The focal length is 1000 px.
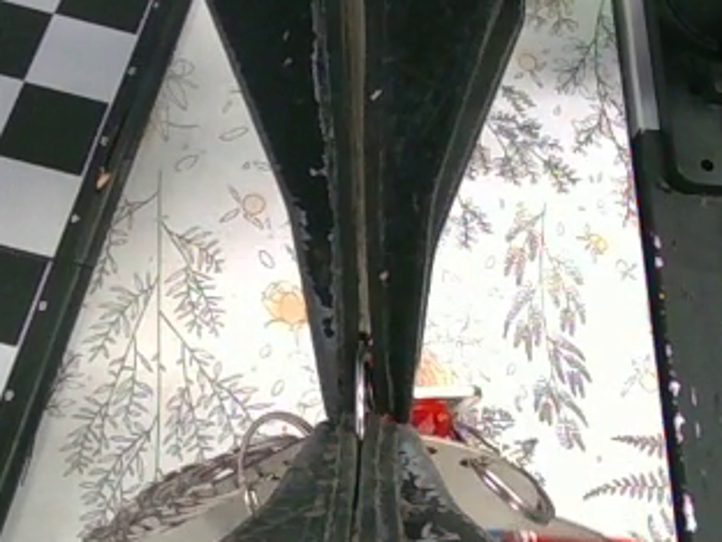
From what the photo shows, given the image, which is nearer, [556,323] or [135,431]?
[135,431]

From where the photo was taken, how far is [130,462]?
364 mm

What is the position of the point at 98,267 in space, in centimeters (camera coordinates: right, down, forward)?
(-10.3, -0.1, 39.6)

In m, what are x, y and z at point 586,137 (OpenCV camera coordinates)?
(0.102, -0.060, 0.451)

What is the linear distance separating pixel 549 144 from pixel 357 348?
0.32m

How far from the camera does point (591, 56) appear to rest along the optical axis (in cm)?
47.1

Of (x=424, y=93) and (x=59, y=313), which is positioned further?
(x=59, y=313)

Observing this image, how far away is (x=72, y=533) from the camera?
351 millimetres

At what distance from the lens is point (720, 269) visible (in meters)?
0.43

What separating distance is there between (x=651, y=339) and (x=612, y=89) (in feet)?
0.41

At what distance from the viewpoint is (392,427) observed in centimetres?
13.9

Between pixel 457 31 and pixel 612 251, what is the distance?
323mm

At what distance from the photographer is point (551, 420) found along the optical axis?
0.39 m

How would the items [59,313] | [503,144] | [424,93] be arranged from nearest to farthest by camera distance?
[424,93] → [59,313] → [503,144]

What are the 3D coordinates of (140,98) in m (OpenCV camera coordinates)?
(-0.089, -0.069, 0.408)

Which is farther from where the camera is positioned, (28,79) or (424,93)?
(28,79)

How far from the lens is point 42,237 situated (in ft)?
1.23

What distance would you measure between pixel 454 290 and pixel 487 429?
0.196 feet

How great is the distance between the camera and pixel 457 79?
4.85 inches

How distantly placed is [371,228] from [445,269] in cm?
28.0

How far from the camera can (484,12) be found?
118 mm

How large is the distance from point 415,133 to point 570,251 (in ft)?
1.01

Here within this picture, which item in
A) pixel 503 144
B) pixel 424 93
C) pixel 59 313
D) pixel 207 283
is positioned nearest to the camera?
pixel 424 93
